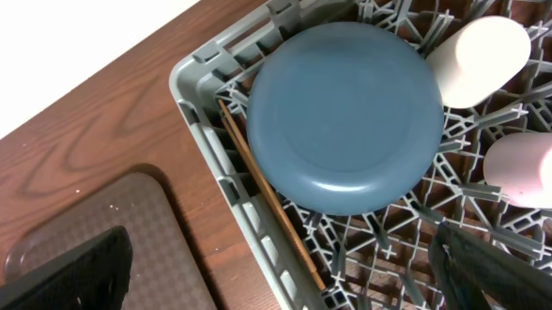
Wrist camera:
How long is a straight line from the fingertips to the pink cup at (532, 159)?
A) 142 millimetres B) 264 millimetres
B) 264 millimetres

How far ahead of your fingertips is the dark-blue bowl at (346, 113), counting only the way the gripper faces?
A) 186 millimetres B) 273 millimetres
A) 186 millimetres

The dark-blue bowl at (346, 113) is on the left or the right of the end effector?
A) right B) left
A) right

